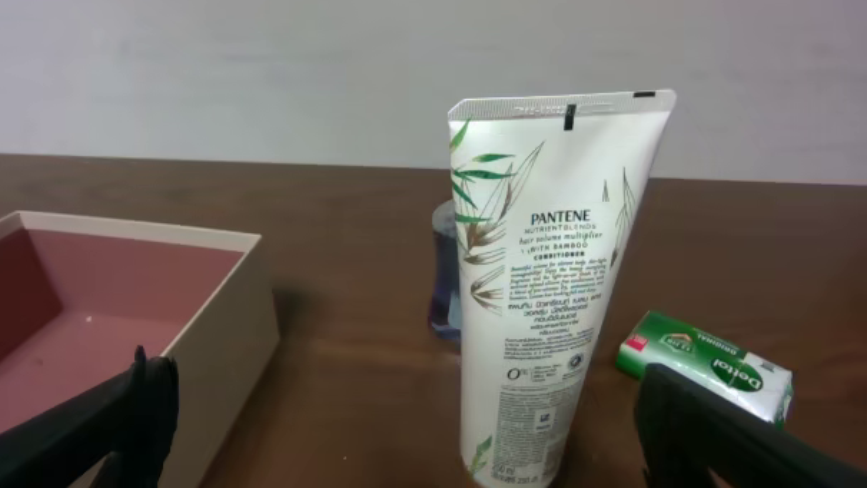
Without any mirroring error, which side of the gripper does the Pantene tube show up on in the camera image, left or right? Answer: Right
Which side border of the image, left or right, has more space between it and the soap box at (747, 379)? Answer: Left
Does the left side of the frame lie nearer to the soap box at (747, 379) than the right side does? Answer: No
